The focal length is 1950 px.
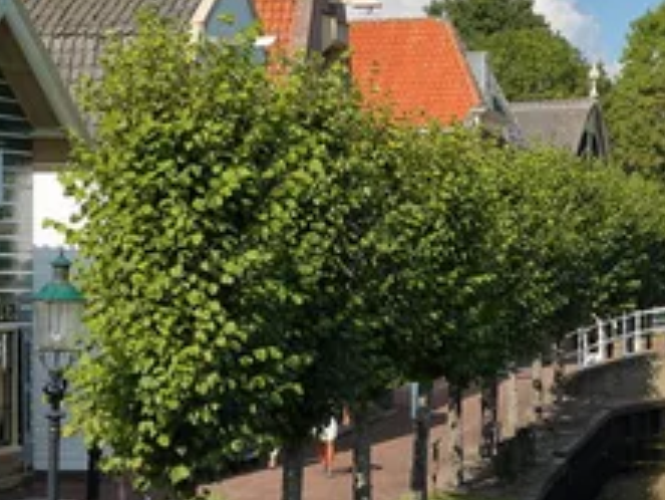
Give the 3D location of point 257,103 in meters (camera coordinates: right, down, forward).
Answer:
(-0.76, -1.47, 19.94)

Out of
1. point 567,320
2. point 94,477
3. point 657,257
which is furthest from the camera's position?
point 657,257

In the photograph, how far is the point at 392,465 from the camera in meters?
38.3

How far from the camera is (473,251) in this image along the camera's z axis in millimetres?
29611

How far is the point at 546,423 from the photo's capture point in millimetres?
47231

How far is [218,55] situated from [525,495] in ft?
55.6

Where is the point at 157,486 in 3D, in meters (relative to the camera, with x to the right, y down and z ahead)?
(-1.77, 2.41, 19.99)

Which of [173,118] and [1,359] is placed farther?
[1,359]

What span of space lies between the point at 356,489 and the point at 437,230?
3.86 metres

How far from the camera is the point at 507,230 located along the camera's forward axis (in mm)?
33840

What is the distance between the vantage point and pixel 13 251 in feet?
110

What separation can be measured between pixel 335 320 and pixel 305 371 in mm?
650

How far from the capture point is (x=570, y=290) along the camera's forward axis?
43852 millimetres

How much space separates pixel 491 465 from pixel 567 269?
5904mm

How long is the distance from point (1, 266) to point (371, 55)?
30.8 metres

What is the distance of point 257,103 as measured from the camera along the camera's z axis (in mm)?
19944

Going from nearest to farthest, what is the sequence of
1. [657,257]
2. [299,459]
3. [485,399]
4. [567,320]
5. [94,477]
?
[299,459], [94,477], [485,399], [567,320], [657,257]

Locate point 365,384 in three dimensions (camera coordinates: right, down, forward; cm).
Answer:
(39, 159, 2313)

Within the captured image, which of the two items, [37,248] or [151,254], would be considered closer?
[151,254]

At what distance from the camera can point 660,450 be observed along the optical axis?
176 feet

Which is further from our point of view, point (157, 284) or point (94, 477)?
point (94, 477)

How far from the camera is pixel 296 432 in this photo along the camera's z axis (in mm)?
21932

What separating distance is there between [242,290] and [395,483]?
55.3 ft
